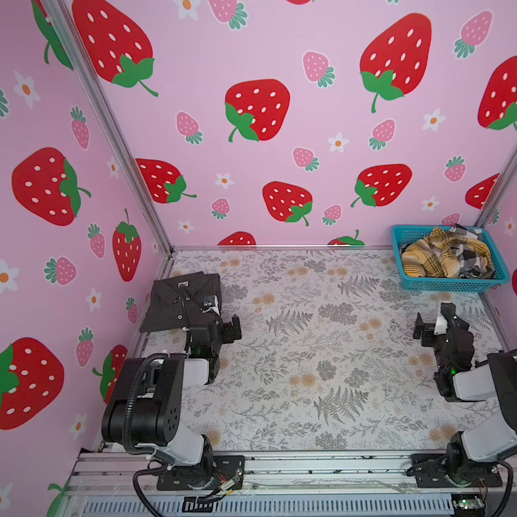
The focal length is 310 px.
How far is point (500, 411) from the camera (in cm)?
51.6
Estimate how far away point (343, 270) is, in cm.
116.5
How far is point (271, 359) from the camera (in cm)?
94.2
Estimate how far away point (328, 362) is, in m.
0.939
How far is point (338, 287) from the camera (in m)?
1.118
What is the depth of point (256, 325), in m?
1.015
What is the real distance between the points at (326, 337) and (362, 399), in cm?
21.2
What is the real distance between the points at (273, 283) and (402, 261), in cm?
45.1
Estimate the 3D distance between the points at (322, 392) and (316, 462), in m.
0.171
